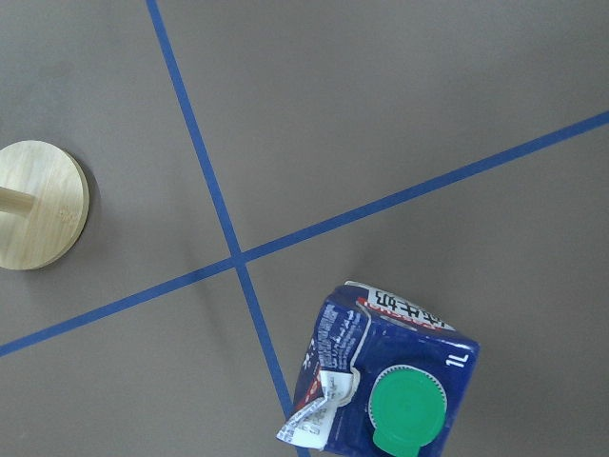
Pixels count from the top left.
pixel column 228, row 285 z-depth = 40.5 centimeters
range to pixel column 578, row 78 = 38.2 centimeters
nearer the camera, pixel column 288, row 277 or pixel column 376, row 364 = pixel column 376, row 364
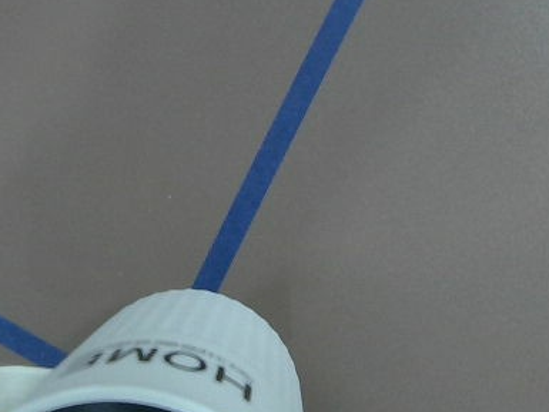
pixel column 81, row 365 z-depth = 14.2 centimeters
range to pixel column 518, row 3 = 25.0 centimeters
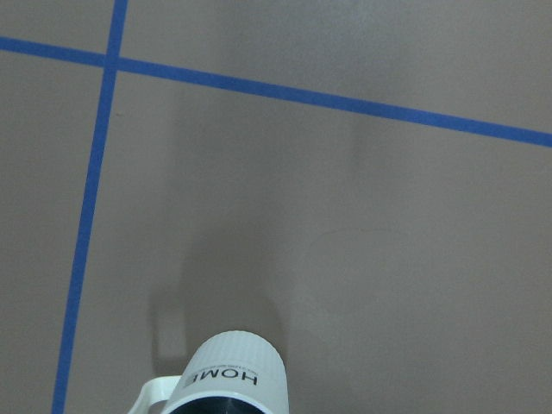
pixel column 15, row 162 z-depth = 30.2 centimeters
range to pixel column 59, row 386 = 31.3 centimeters
